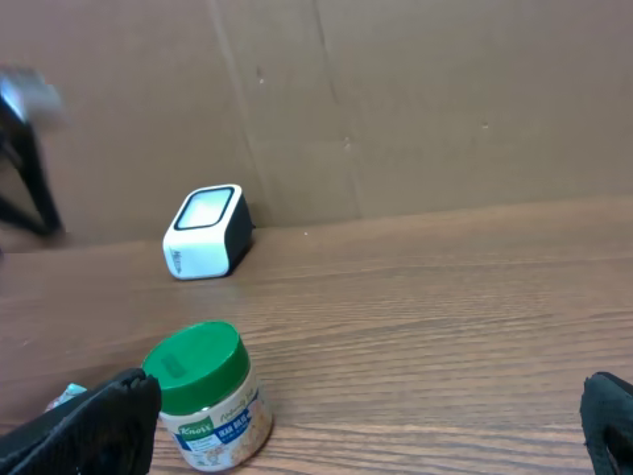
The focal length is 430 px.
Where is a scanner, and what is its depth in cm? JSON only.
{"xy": [207, 231], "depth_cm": 55.2}
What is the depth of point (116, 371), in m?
0.423
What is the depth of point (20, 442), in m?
0.063
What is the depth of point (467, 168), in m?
0.602
